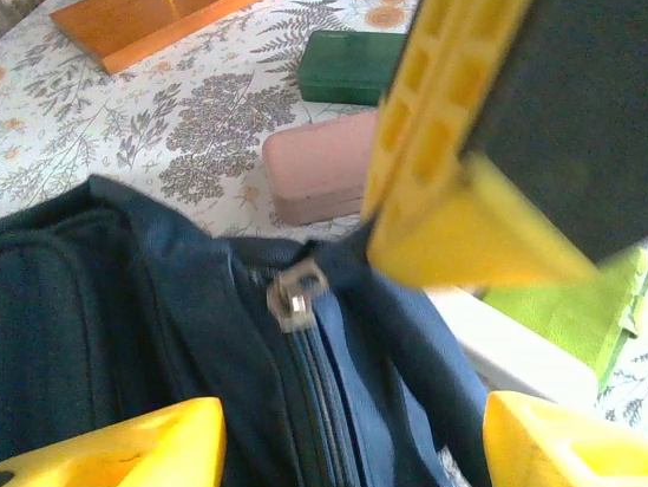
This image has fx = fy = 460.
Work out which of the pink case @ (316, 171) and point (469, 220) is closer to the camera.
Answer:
point (469, 220)
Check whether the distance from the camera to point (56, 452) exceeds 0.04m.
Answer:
yes
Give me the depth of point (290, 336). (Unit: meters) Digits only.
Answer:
0.104
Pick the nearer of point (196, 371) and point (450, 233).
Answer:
point (450, 233)
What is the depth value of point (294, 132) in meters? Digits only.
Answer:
0.332
